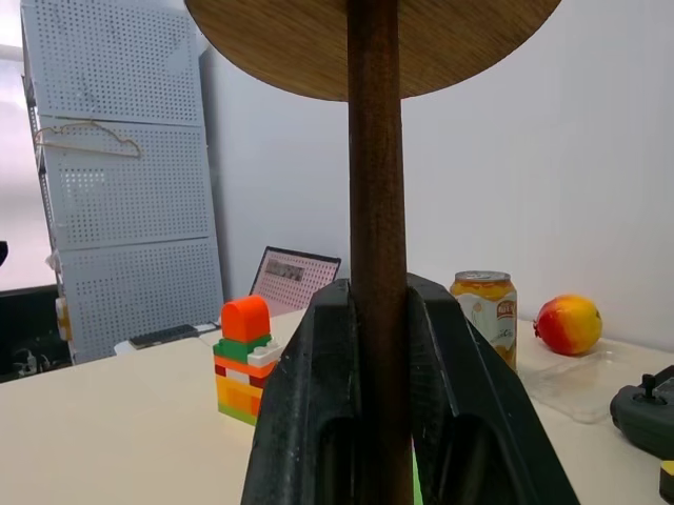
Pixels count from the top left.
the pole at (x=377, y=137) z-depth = 8.7cm
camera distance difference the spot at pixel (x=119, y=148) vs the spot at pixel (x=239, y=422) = 80.6cm
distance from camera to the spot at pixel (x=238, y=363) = 35.6cm
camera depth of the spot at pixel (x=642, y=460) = 30.7cm
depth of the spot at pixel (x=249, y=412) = 36.4cm
